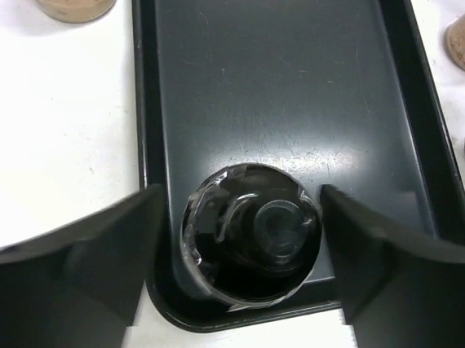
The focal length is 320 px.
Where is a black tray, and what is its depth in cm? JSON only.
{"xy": [285, 63], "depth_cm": 27.6}
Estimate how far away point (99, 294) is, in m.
0.087
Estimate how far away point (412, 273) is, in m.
0.062
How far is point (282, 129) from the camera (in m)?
0.260
